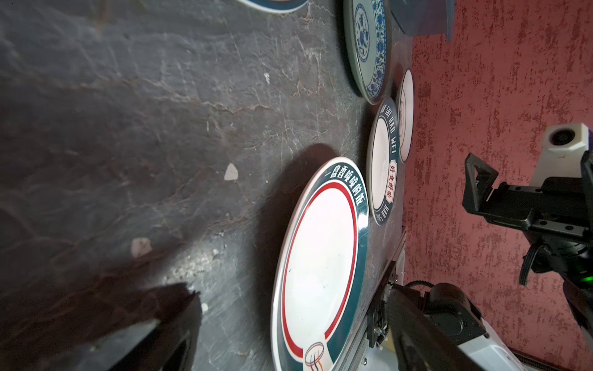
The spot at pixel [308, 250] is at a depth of 17.2 cm.
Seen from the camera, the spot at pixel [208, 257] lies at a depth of 10.3 cm.
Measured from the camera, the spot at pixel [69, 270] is 6.4 cm away.
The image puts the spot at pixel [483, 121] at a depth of 54.6 cm.
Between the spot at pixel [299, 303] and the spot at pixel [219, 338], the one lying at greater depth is the spot at pixel [299, 303].
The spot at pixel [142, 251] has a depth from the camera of 8.0 cm.
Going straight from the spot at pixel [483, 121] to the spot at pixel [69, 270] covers 76.5 cm.
